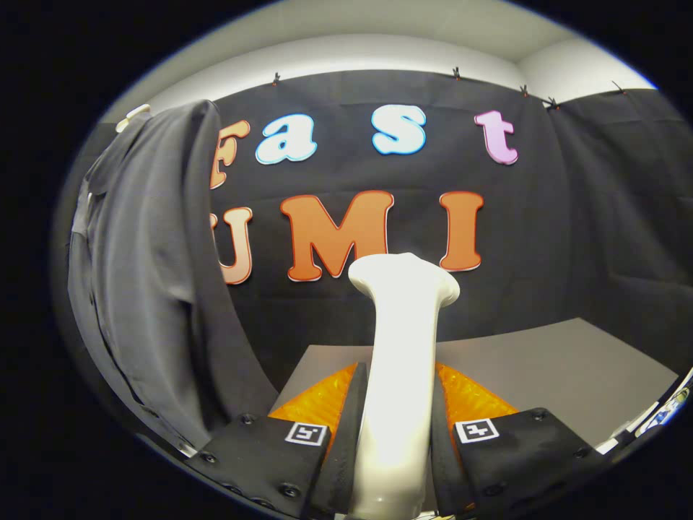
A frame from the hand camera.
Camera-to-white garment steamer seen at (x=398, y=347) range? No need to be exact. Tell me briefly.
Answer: I'd say 12 cm.
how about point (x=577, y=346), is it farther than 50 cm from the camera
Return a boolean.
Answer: false
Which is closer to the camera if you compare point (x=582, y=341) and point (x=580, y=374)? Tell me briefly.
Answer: Point (x=580, y=374) is in front.
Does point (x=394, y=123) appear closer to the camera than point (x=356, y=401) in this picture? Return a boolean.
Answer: false
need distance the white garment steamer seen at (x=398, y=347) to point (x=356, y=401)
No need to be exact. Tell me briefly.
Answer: Roughly 4 cm.
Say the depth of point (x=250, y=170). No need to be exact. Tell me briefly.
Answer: Around 85 cm.
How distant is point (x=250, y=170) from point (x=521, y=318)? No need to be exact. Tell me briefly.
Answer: It comes to 138 cm.
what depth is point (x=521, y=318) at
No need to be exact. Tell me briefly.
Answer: Approximately 82 cm.
